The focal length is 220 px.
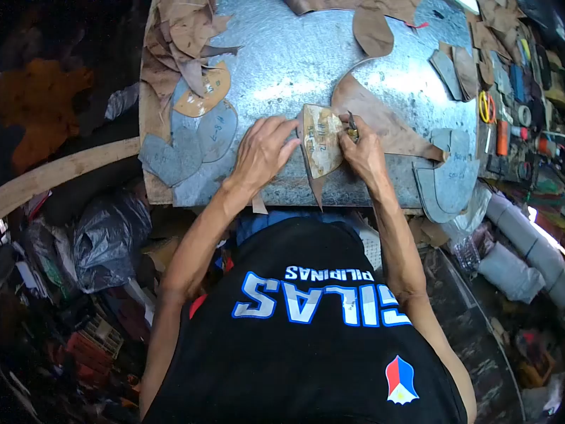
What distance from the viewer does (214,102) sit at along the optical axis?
1.210ft

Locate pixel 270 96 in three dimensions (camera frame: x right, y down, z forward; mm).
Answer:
(-24, -221, 374)

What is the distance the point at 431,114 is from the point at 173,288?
0.628 metres

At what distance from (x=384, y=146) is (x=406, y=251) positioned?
222mm

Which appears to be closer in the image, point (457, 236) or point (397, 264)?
point (397, 264)

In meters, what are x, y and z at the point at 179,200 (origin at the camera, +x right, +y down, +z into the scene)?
(-0.225, -0.026, 0.439)

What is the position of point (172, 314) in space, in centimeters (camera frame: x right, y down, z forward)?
(-15.9, 14.7, 25.9)

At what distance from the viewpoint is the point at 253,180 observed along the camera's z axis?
329mm

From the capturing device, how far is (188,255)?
316mm

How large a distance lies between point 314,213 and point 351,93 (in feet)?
0.999

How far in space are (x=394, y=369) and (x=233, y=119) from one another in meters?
0.461

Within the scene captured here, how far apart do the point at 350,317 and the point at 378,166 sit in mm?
234

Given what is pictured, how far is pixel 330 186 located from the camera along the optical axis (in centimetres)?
44.3

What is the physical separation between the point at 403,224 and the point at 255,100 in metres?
0.353

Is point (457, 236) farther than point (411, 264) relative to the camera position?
Yes

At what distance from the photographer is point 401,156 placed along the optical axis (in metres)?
0.420

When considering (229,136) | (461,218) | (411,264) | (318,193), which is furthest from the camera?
(461,218)

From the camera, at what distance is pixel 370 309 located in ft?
0.772

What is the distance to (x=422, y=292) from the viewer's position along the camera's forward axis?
30.8cm

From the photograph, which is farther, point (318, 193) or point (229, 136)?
point (318, 193)

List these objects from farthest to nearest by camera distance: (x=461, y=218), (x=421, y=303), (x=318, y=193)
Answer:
1. (x=461, y=218)
2. (x=318, y=193)
3. (x=421, y=303)

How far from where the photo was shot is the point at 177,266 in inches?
12.12

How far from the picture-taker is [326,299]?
0.832 ft
